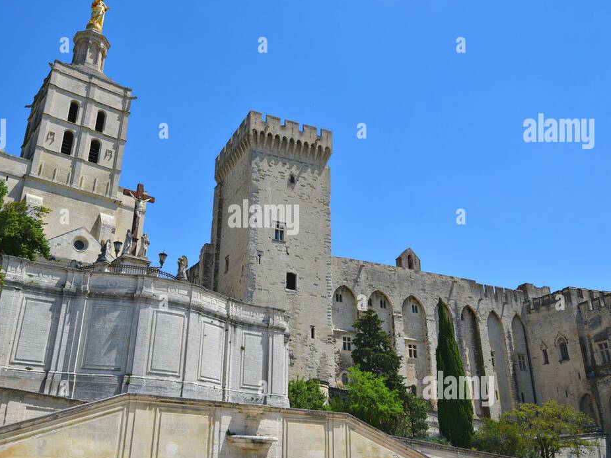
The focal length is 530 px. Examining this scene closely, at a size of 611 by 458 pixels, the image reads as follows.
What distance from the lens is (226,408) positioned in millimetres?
13864

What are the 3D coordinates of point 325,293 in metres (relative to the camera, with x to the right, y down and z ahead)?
(1.39, 4.68, 38.56)

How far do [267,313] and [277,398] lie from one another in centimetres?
434

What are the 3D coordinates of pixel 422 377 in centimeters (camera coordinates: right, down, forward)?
(1000, 1279, 4622)

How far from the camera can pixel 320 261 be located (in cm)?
3952

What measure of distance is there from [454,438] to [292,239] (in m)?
17.2

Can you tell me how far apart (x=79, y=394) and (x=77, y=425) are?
10.1 metres

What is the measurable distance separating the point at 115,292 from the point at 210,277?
20071mm

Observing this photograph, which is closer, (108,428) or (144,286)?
(108,428)

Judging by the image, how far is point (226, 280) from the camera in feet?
131

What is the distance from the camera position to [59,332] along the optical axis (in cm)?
2123

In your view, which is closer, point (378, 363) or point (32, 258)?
point (32, 258)

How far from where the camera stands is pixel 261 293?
36.3 meters

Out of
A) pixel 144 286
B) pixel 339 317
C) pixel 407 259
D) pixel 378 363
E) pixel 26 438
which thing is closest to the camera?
pixel 26 438

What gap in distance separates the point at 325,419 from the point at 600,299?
40.7 m

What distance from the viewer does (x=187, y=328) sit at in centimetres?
2324

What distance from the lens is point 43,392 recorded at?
20.1 meters

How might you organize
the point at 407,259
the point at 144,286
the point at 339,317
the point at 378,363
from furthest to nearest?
1. the point at 407,259
2. the point at 339,317
3. the point at 378,363
4. the point at 144,286

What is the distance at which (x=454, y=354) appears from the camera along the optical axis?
1592 inches

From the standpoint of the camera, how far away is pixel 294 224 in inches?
1575

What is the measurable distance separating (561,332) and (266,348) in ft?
112

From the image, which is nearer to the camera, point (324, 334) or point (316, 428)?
point (316, 428)

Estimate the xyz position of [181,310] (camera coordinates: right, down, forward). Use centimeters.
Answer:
(-557, 368, 2345)
